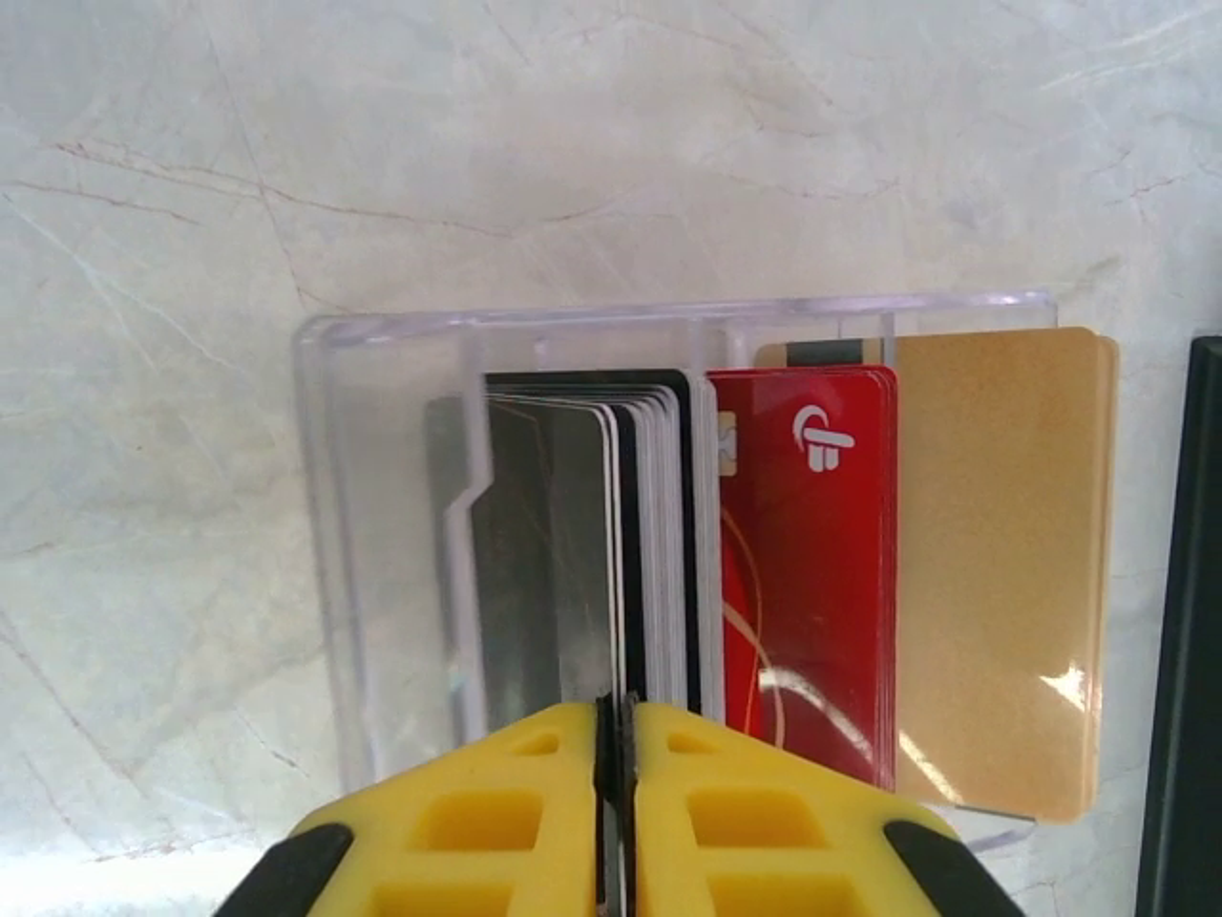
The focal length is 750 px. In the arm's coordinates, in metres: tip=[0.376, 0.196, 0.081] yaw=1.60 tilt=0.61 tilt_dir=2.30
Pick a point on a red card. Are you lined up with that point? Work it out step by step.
Red card: pixel (808, 434)
Spot straight below the gripper: (473, 628)
Gap right in the image ≈ 0.045 m
Gap up in the image ≈ 0.037 m
Image right, in the arm's axes = (cos(yaw), sin(yaw)) = (cos(1.60), sin(1.60)) = (-0.029, 1.000)
Image up, in the arm's axes = (-sin(yaw), cos(yaw)) = (-1.000, -0.029)
Move = gap right × image right + gap up × image up = 0.045 × (-0.029, 1.000) + 0.037 × (-1.000, -0.029) = (-0.038, 0.044) m
New position = tip + move = (0.376, 0.196) + (-0.038, 0.044) = (0.338, 0.240) m
Length of the move = √((-0.038)² + 0.044²) = 0.058 m
Lined up (within 0.02 m)? 0.058 ≥ 0.02, so no
